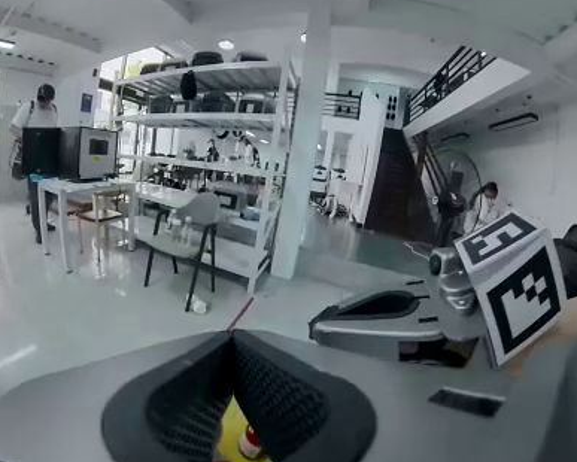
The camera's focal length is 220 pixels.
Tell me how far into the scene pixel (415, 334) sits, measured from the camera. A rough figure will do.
15 centimetres
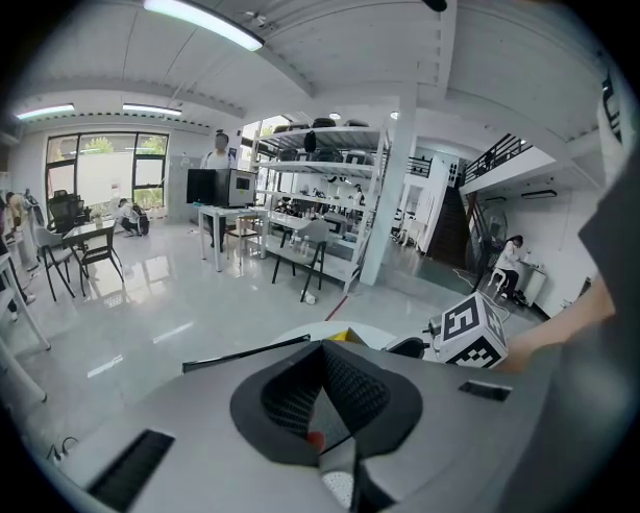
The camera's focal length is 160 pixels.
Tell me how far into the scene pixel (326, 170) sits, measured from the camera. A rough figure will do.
203 centimetres
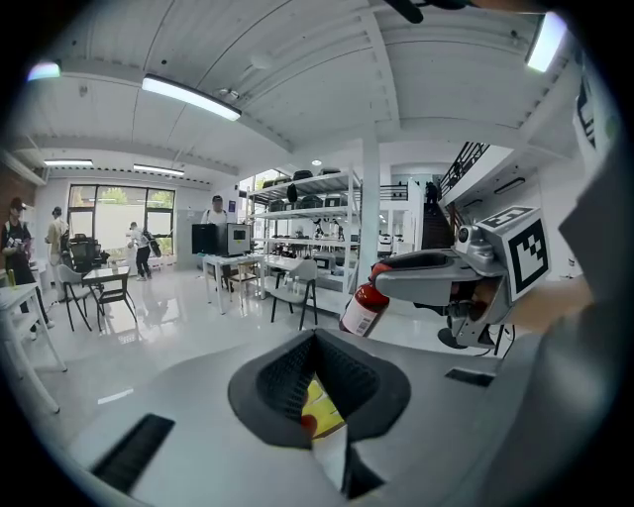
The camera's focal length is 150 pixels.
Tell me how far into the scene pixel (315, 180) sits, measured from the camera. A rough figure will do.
189 centimetres
